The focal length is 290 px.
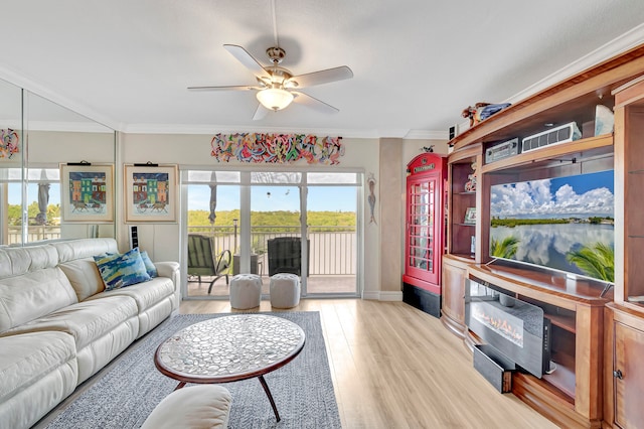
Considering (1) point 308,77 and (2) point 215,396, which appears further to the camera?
(1) point 308,77

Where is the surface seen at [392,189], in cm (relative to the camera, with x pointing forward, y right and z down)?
(427, 105, -37)

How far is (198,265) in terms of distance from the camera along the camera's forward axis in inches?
167

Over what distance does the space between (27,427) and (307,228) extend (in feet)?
10.7

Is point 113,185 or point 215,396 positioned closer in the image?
point 215,396

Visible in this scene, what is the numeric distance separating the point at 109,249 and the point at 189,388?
331cm

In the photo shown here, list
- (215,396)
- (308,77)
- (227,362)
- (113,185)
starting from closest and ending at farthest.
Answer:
(215,396) < (227,362) < (308,77) < (113,185)

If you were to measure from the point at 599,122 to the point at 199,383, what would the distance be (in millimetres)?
2759

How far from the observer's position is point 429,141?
171 inches

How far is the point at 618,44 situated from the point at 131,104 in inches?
175

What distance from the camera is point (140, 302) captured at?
2838 mm

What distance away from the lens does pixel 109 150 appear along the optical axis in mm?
3902

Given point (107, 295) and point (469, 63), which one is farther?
point (107, 295)

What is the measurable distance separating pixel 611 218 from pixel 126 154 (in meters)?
5.20

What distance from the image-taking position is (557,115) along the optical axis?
215 centimetres

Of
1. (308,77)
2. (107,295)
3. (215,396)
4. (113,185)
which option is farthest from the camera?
(113,185)

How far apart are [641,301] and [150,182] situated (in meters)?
4.96

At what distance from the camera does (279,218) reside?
14.3ft

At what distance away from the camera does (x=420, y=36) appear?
1.99 m

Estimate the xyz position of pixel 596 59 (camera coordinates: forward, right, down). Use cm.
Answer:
(216, 206, -116)

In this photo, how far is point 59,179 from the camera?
330cm

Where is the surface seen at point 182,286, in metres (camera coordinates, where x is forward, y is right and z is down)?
(4.25, -2.06, 1.07)

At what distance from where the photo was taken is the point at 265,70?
204 centimetres
